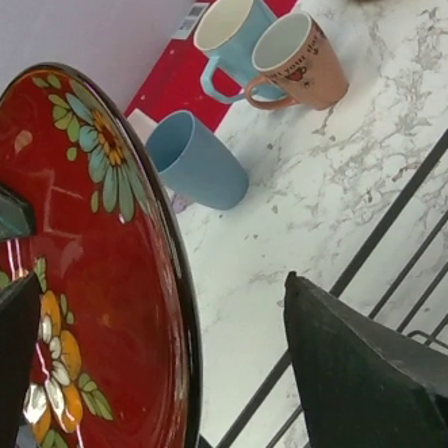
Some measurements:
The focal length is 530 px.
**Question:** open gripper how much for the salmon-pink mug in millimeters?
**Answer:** 82 mm

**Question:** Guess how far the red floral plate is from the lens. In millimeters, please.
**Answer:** 186 mm

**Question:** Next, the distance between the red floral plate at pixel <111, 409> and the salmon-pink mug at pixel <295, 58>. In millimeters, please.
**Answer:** 392 mm

